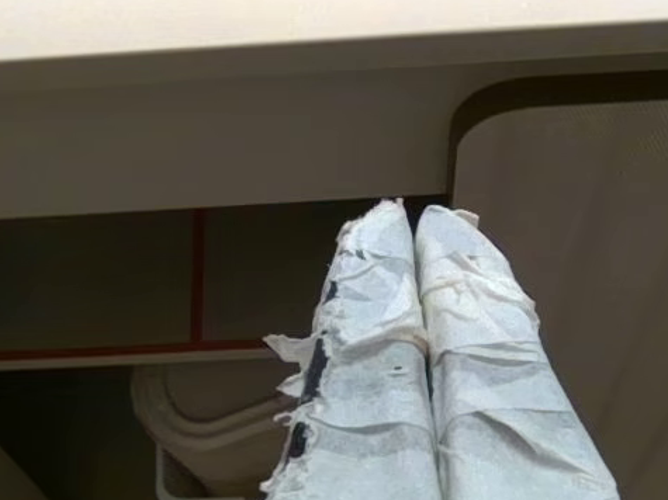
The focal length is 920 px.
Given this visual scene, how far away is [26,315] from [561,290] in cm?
48.1

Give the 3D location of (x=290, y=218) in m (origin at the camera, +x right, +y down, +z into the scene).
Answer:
(-0.039, -0.027, 0.813)

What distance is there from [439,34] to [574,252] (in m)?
0.145

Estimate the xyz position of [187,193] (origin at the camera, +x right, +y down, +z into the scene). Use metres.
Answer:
(-0.065, -0.025, 0.407)

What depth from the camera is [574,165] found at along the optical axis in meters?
0.366

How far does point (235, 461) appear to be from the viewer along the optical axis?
0.855 meters

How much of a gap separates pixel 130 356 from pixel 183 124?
410mm

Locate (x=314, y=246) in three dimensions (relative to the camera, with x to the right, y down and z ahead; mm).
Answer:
(-18, -2, 801)

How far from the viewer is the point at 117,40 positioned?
32.2 cm

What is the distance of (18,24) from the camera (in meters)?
0.329

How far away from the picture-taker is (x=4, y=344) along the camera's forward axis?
742 mm

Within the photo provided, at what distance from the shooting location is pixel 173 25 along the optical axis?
1.066 feet

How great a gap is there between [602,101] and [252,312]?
0.468 m

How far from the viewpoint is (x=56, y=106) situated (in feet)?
1.149

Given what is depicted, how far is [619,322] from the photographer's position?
18.77 inches

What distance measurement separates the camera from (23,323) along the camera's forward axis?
2.472 ft
